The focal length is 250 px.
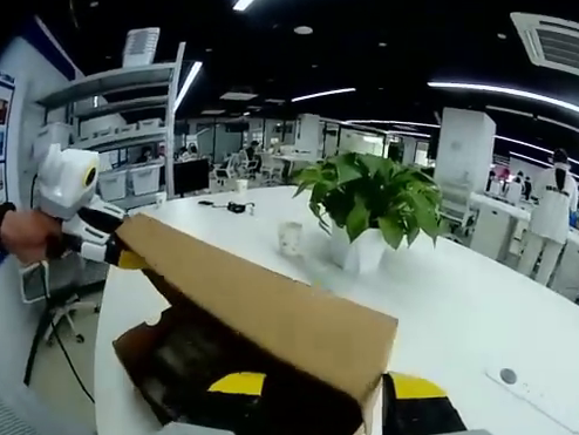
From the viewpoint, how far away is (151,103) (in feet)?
8.610

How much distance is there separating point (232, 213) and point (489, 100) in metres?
5.158

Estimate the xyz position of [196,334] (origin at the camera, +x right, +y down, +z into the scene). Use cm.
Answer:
(-13.6, 15.6, 30.2)

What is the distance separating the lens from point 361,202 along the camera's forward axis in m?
0.505

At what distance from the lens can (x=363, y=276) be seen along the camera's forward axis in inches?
23.09

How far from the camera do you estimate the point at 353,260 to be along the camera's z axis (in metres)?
0.598

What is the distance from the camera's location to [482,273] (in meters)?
0.599

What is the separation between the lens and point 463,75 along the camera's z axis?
271.5 centimetres

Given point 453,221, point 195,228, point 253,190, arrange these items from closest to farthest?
point 195,228
point 253,190
point 453,221

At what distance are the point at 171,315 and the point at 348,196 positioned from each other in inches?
16.70

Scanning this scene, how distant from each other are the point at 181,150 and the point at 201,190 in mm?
4200

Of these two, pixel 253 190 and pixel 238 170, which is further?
pixel 238 170

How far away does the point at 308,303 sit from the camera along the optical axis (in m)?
0.117

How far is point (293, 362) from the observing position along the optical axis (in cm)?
9.1

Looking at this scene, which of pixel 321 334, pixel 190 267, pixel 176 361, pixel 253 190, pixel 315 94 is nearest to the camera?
pixel 321 334

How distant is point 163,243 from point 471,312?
60.0 centimetres

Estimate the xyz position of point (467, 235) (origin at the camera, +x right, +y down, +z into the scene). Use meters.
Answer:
(2.256, 0.145, 2.584)

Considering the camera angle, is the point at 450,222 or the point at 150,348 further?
the point at 450,222

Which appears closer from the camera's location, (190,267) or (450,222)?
(190,267)

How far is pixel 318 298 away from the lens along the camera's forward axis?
0.119 m

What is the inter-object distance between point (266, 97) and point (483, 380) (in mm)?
6473

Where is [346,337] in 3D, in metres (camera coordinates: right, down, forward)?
(0.024, 0.052, 0.097)

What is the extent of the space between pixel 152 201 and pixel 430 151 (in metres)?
5.507
